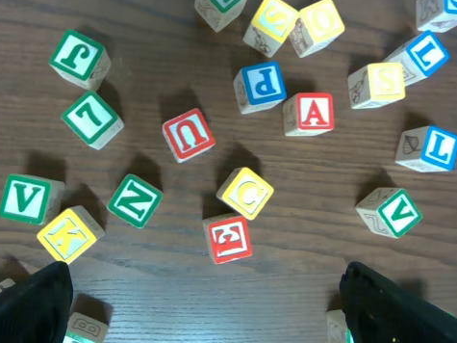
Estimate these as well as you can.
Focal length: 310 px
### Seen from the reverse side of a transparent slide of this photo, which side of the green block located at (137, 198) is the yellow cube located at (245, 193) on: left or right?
left

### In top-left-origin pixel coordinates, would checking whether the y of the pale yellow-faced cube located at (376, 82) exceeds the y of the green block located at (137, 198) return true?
no

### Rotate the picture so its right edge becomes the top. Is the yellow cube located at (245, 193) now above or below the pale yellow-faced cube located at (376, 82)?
below

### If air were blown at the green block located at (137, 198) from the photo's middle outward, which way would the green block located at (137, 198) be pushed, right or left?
left

